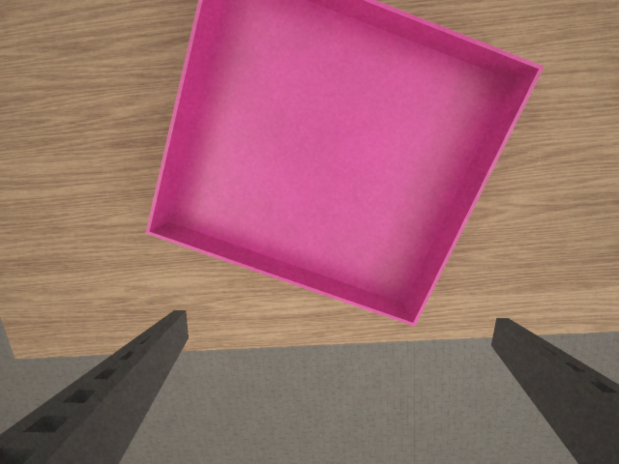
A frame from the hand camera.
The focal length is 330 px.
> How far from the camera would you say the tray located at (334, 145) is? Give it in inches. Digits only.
14
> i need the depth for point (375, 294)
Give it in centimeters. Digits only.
38
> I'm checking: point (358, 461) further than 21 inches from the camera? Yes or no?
yes
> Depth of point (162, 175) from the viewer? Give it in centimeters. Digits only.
32
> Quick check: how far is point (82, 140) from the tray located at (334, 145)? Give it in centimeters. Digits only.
28
